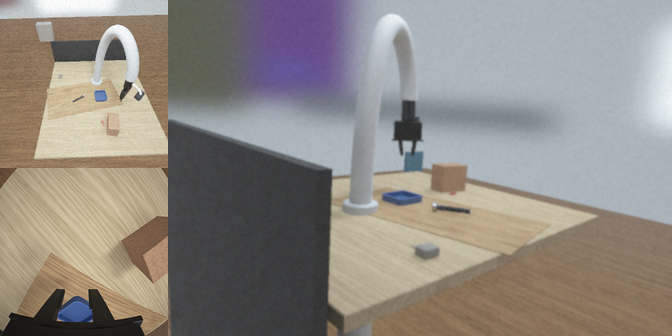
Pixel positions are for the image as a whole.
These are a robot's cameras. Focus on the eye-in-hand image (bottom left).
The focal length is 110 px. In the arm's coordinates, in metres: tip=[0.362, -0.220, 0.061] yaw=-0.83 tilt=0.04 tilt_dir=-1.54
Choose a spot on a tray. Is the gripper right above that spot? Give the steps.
Tray: pixel (75, 310)
Spot straight below the gripper: (78, 254)
Error right in the picture ~ -0.014 m
Error up in the picture ~ -0.158 m
Picture right, in the arm's axes = (cos(yaw), sin(yaw)) = (cos(-0.83), sin(-0.83)) = (0.675, -0.738)
Picture up, in the arm's axes = (-sin(yaw), cos(yaw)) = (0.738, 0.675)
Move = error right * picture right + error up * picture up = -0.014 * (0.675, -0.738) + (-0.158) * (0.738, 0.675) = (-0.126, -0.096) m
New position = tip + move = (0.362, -0.220) + (-0.126, -0.096) = (0.236, -0.316) m
Distance to move = sqrt((-0.126)**2 + (-0.096)**2) = 0.158 m
Lined up (within 0.02 m)? 0.158 >= 0.02, so no
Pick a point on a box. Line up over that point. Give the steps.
Box: pixel (159, 246)
Spot straight below the gripper: (78, 254)
Error right in the picture ~ 0.113 m
Error up in the picture ~ 0.039 m
Picture right, in the arm's axes = (cos(yaw), sin(yaw)) = (cos(-0.83), sin(-0.83)) = (0.675, -0.738)
Picture up, in the arm's axes = (-sin(yaw), cos(yaw)) = (0.738, 0.675)
Move = error right * picture right + error up * picture up = 0.113 * (0.675, -0.738) + 0.039 * (0.738, 0.675) = (0.105, -0.057) m
New position = tip + move = (0.362, -0.220) + (0.105, -0.057) = (0.467, -0.277) m
Distance to move = sqrt(0.105**2 + (-0.057)**2) = 0.119 m
Lined up to begin with (within 0.02 m)? 0.119 >= 0.02, so no
